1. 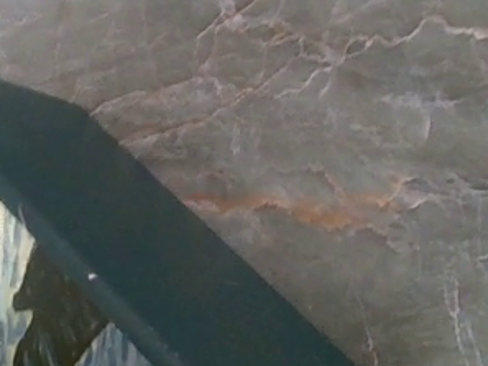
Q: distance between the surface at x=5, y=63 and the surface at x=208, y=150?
6.7 cm
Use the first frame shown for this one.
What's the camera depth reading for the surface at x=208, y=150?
15.9 cm
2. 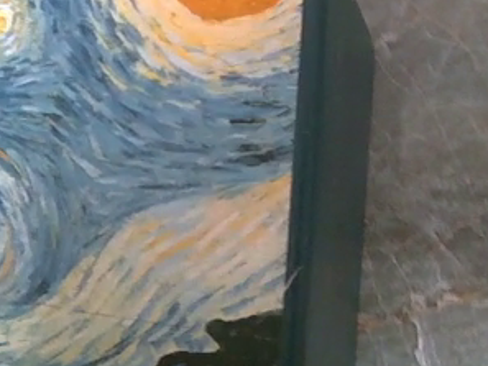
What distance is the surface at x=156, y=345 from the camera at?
8.3 cm
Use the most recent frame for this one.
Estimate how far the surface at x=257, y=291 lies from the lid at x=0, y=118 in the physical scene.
4.7 cm
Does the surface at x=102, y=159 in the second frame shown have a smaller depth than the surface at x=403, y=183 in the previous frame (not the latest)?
Yes
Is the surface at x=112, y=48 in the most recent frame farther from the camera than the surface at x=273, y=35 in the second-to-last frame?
No
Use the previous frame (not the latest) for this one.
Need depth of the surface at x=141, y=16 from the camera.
16.6 cm
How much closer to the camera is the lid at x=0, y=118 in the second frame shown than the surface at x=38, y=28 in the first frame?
8.1 cm
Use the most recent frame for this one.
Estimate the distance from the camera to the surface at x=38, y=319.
8.9 cm
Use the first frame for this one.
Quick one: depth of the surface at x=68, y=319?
8.3 cm
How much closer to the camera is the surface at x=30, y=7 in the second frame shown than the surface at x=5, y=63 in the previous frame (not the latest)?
8.4 cm
